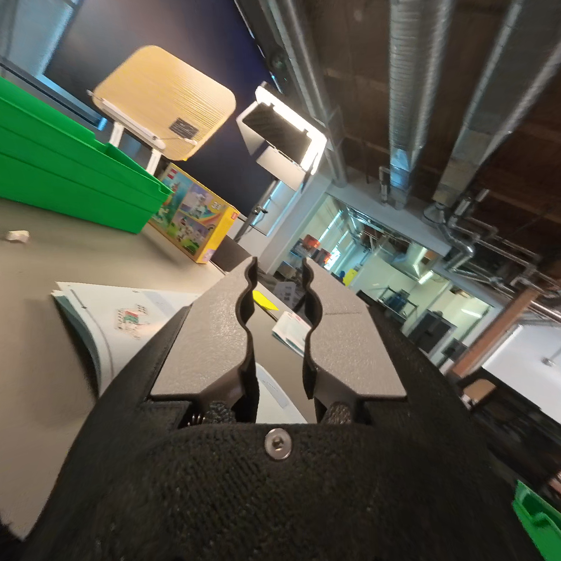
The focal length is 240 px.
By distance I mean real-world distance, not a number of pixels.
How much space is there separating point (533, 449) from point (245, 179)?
2741 millimetres

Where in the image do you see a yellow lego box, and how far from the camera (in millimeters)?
[194,217], 505 millimeters

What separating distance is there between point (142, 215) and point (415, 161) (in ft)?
12.346

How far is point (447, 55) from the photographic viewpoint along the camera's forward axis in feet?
7.956

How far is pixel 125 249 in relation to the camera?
0.354 meters

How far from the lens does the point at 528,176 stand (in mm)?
3068

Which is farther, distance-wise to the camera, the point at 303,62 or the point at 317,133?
the point at 303,62

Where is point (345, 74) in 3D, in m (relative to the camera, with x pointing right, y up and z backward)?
(0.858, 2.715, -3.105)

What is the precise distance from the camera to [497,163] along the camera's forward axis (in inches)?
125.32

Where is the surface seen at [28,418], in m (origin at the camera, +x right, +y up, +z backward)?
(-0.129, -0.071, -0.120)

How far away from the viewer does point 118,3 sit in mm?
1059

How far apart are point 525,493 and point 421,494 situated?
229 millimetres

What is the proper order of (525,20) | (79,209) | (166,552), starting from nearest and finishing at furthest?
1. (166,552)
2. (79,209)
3. (525,20)

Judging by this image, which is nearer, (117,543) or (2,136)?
(117,543)

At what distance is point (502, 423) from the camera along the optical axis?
142.3 centimetres

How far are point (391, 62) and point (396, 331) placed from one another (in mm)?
2958

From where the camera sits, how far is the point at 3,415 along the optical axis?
11.5cm

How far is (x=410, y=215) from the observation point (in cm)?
474.0
